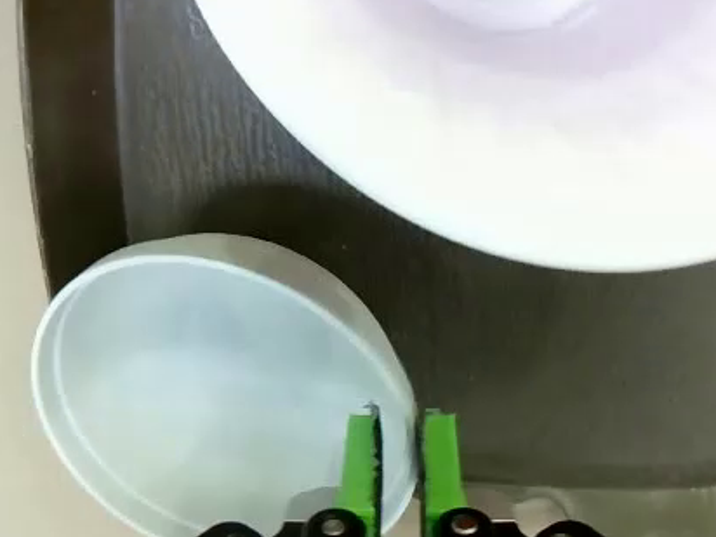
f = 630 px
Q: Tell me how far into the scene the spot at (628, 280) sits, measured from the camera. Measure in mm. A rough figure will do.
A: approx. 190 mm
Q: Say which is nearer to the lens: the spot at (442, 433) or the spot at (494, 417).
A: the spot at (442, 433)
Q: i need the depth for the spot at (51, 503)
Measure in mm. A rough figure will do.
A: approx. 272 mm
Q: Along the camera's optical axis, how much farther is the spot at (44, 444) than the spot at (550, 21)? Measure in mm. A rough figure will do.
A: approx. 99 mm
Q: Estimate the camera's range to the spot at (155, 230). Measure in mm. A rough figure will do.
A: approx. 199 mm
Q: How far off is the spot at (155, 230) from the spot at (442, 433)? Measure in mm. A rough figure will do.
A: approx. 118 mm
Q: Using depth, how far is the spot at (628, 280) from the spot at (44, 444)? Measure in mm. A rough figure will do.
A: approx. 249 mm
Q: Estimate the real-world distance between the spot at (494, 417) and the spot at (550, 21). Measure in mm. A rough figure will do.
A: approx. 136 mm
